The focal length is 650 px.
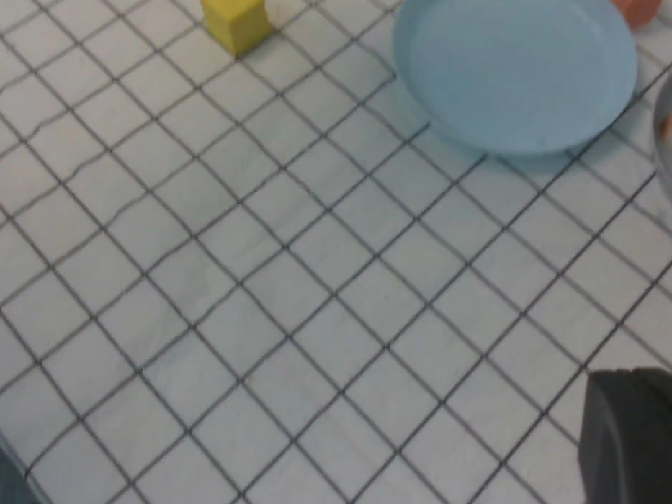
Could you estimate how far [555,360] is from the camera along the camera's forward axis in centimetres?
40.8

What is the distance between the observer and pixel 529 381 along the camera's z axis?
0.40 m

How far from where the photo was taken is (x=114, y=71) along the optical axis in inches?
20.36

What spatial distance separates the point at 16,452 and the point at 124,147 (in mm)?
218

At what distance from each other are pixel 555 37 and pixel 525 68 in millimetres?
42

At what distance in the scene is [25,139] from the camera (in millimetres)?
491

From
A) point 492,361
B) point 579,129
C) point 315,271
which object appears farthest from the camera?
point 579,129

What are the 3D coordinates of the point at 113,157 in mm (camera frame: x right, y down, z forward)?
(-160, -68, 483)

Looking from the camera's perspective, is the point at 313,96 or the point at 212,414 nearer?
the point at 212,414

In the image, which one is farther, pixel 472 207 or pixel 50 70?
pixel 50 70

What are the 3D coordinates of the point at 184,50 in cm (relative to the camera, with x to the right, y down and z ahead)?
(-11.9, -15.9, 52.6)

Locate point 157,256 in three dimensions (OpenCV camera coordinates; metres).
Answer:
(-0.120, 0.003, 0.447)

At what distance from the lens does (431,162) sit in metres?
0.48

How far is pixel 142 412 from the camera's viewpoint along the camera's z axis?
0.40 metres

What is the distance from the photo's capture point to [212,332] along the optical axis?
1.385 feet

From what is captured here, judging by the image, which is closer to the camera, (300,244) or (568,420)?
(568,420)

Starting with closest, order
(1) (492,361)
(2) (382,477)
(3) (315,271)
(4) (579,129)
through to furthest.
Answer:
(2) (382,477) → (1) (492,361) → (3) (315,271) → (4) (579,129)

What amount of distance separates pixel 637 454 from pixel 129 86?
0.49 meters

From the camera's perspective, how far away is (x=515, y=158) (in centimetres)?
47.6

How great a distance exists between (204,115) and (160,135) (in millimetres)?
36

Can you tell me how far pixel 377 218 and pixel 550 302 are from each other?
13.0cm

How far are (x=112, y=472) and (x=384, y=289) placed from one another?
0.20 metres

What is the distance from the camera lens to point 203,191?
18.46 inches
